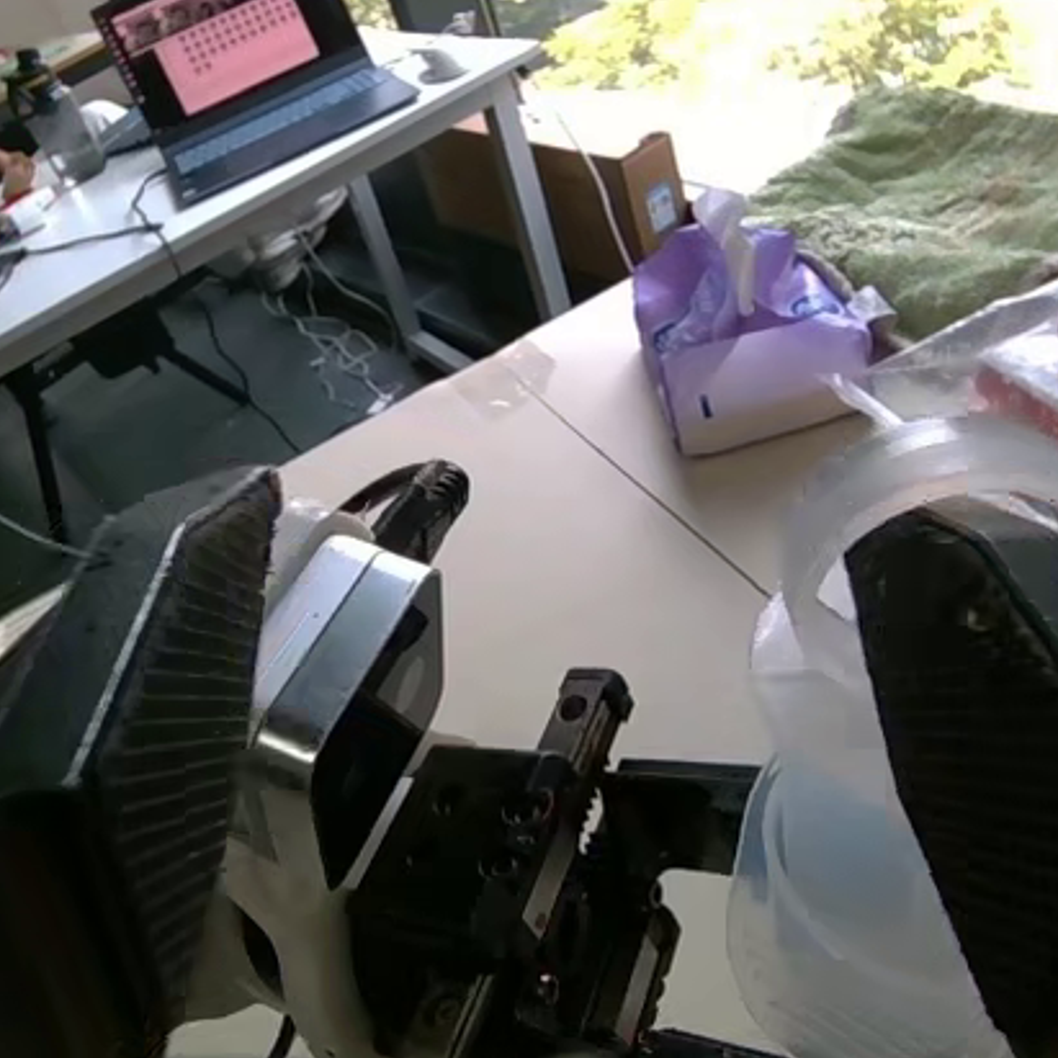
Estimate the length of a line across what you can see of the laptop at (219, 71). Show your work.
True size ≈ 32.7 cm
Edge pixels: (139, 109), (346, 12)
Apparent size = √((346 − 139)² + (109 − 12)²) = 229 px
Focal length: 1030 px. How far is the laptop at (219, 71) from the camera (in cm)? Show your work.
Distance = focal length × true size / apparent size = 1030 × 32.7 / 229 = 147.1 cm
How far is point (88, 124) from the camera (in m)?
1.596
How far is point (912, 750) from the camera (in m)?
0.086
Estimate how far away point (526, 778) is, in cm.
17.2
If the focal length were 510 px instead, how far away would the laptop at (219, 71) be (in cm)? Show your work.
Distance = focal length × true size / apparent size = 510 × 32.7 / 229 = 72.8 cm
